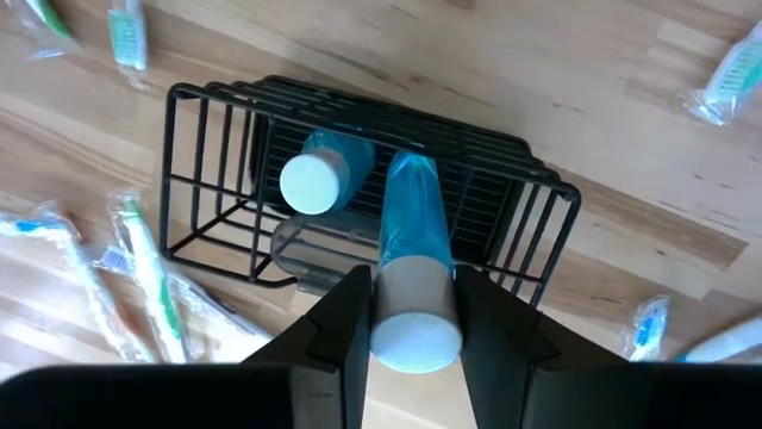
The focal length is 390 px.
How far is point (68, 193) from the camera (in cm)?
27.7
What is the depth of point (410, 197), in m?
0.126
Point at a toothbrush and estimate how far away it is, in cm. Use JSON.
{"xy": [133, 231], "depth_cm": 26.0}
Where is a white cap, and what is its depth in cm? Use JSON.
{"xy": [313, 172], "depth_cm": 13.9}
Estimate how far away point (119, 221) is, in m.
0.273
